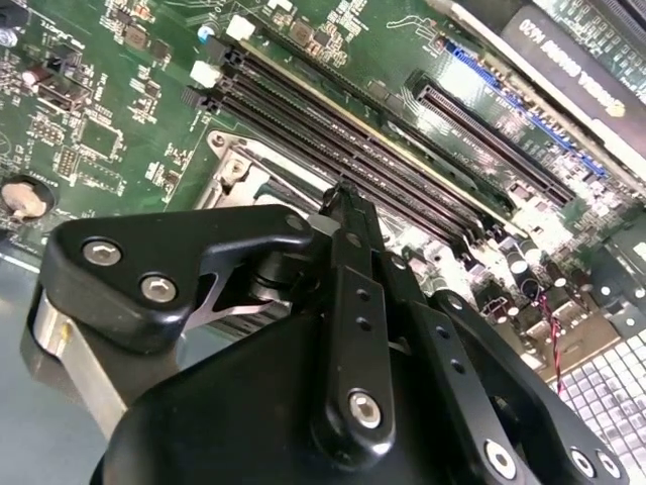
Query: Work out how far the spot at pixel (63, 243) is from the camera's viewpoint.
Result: 7.2 cm
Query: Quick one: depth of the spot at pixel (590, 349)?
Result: 20.6 cm
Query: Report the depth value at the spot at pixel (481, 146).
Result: 16.8 cm
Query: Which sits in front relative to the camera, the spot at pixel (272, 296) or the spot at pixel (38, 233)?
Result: The spot at pixel (272, 296)
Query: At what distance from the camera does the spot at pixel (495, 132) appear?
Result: 16.5 cm
